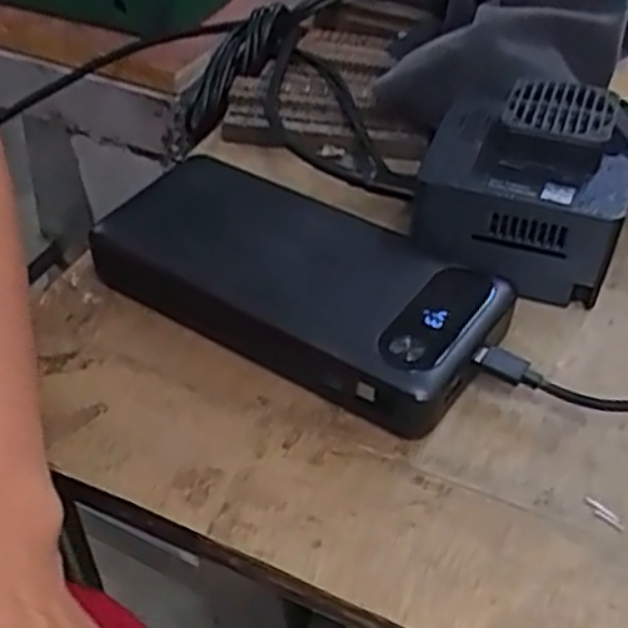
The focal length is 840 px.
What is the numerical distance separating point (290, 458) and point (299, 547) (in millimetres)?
35

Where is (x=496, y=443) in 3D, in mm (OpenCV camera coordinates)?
(62, 45, 288)

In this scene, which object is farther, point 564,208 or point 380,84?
point 380,84

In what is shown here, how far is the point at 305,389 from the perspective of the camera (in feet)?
0.993

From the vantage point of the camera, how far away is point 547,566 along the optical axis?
0.252m

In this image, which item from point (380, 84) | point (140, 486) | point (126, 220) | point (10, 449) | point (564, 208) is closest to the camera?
point (10, 449)

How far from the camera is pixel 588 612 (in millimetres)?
241

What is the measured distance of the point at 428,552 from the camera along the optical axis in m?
0.256

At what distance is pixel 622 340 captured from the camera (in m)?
0.325

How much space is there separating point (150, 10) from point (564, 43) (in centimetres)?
28.4

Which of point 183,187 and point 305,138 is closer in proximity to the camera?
point 183,187

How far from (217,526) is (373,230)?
135 millimetres

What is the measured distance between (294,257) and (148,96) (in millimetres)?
291

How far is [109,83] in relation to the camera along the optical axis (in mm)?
571

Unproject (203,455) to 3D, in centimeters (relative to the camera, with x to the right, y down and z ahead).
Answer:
(-3.8, 4.8, 28.1)

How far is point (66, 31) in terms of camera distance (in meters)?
0.583

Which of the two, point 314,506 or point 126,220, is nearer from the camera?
point 314,506

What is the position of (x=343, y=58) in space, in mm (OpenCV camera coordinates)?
(15, -138, 471)

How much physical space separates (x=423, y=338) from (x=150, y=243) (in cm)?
11.5

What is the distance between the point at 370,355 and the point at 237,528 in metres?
0.072

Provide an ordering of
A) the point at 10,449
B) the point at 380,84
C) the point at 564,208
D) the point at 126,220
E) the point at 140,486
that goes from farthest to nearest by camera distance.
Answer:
the point at 380,84 → the point at 126,220 → the point at 564,208 → the point at 140,486 → the point at 10,449

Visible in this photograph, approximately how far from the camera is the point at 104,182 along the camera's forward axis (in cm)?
64.4

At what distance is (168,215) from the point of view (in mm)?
345
